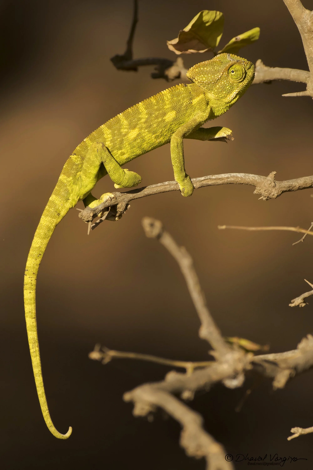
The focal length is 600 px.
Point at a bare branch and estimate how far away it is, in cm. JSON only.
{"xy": [191, 283], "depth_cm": 40.8}
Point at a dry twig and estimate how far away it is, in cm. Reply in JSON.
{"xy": [147, 357], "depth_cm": 42.9}
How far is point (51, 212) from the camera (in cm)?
62.9
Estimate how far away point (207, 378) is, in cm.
40.8
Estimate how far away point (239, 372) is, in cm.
41.7
